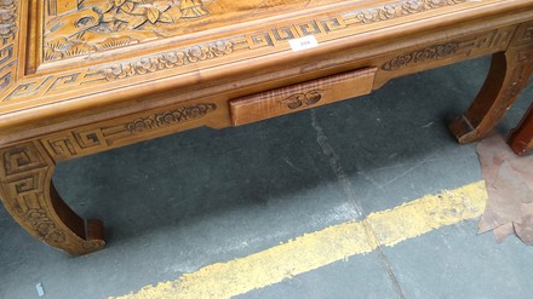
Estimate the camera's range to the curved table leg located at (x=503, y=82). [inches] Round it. 48 inches
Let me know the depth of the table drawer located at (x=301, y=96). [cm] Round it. 105 centimetres
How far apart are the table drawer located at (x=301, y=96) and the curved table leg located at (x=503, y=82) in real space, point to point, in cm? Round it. 43 centimetres
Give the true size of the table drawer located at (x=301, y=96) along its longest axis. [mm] 244 millimetres
